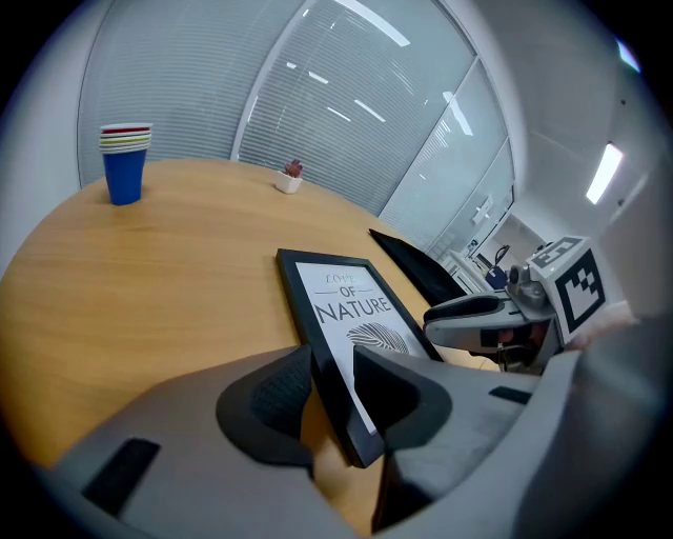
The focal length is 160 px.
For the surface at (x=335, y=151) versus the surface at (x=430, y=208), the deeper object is the surface at (x=430, y=208).
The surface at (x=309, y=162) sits 0.838 m from the camera.
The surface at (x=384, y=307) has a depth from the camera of 0.196 m.
